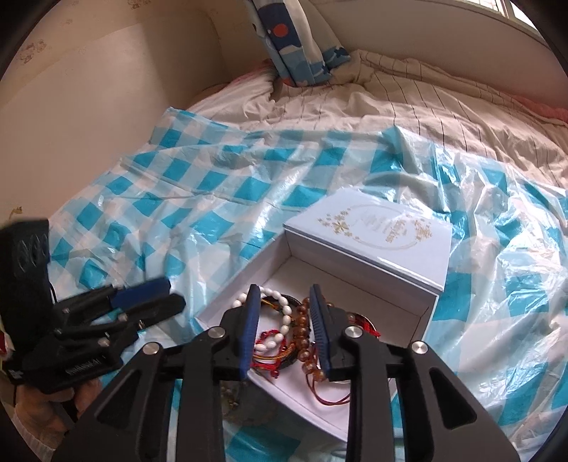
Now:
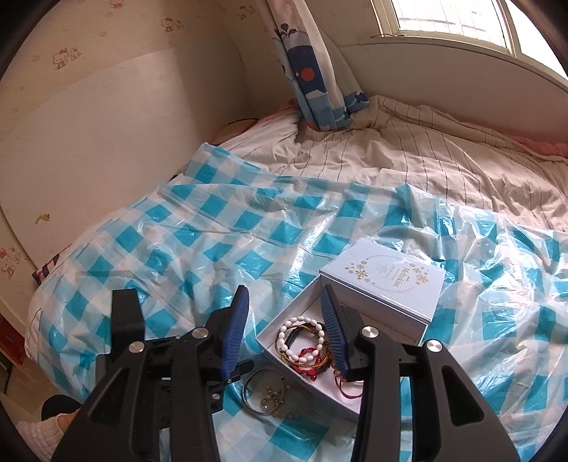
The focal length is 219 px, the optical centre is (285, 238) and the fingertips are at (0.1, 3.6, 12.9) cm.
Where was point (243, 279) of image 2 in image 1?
[196, 245]
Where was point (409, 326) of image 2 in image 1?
[412, 298]
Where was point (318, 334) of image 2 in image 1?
[283, 311]
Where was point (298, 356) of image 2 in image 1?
[255, 343]
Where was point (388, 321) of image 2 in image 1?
[382, 291]
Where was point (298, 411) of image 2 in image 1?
[259, 416]
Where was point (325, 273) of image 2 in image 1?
[292, 228]
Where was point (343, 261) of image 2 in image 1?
[316, 212]
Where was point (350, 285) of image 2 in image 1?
[326, 242]
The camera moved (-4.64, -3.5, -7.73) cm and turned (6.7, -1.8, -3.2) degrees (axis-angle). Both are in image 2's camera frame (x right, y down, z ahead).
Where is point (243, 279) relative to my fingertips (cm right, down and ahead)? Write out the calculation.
Same point in image 1: (196, 245)
Lens distortion: too large to triangulate
Depth by eye ≈ 37.1 cm
Right of the camera ≈ -7.2 cm
Down from the camera ≈ 7.2 cm
Offset = (right, down, depth) - fingertips = (-7.2, 7.2, 37.1) - (0.1, 3.6, 12.9) = (-7.3, 3.6, 24.2) cm
Between the fingers? no
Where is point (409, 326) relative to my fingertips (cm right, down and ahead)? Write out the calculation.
Same point in image 1: (412, 298)
Lens distortion: too large to triangulate
Depth by eye ≈ 23.7 cm
Right of the camera ≈ 16.4 cm
Down from the camera ≈ 11.6 cm
Offset = (right, down, depth) - fingertips = (16.4, 11.6, 23.7) - (0.1, 3.6, 12.9) = (16.3, 8.0, 10.8) cm
Between the fingers? no
